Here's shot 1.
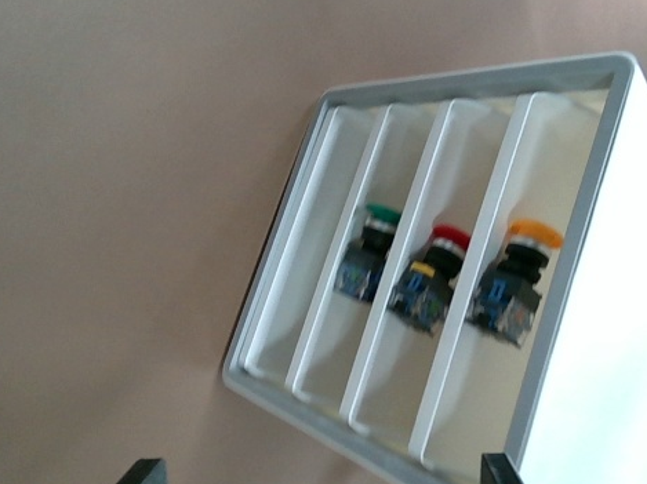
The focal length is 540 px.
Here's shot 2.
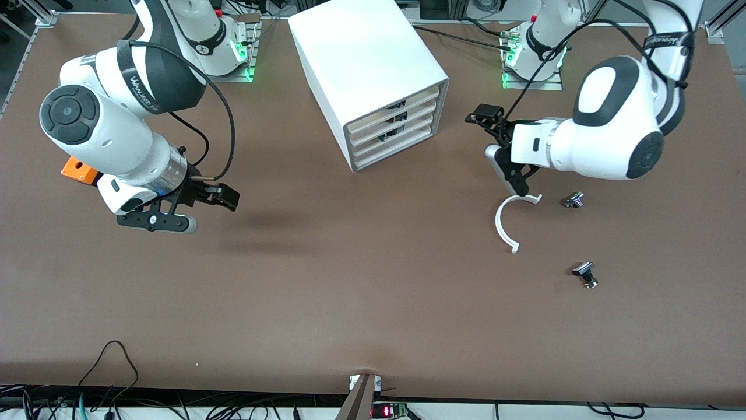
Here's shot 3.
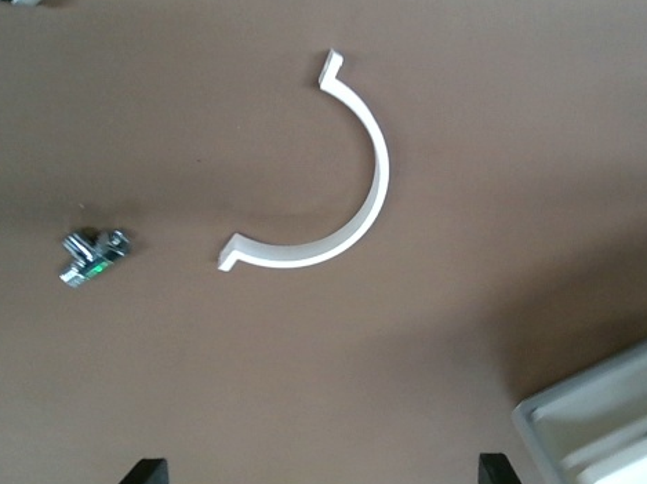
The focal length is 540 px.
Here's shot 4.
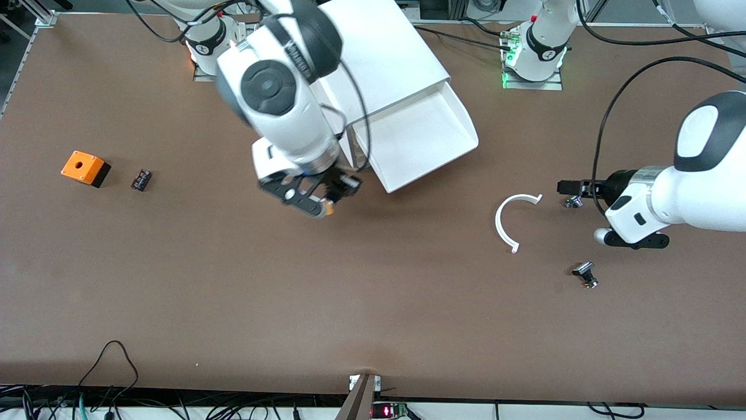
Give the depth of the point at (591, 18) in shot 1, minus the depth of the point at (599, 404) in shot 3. 289 millimeters
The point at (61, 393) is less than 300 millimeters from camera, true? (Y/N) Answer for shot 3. N
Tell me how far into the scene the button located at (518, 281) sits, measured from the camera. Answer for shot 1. ~329 millimeters
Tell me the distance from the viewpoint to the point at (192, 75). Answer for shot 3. ~400 millimeters
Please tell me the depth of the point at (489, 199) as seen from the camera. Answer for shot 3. ~465 millimeters
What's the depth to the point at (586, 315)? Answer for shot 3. ~534 millimeters
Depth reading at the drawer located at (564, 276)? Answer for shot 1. ~283 millimeters
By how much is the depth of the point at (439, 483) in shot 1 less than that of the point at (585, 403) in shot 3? 255 millimeters
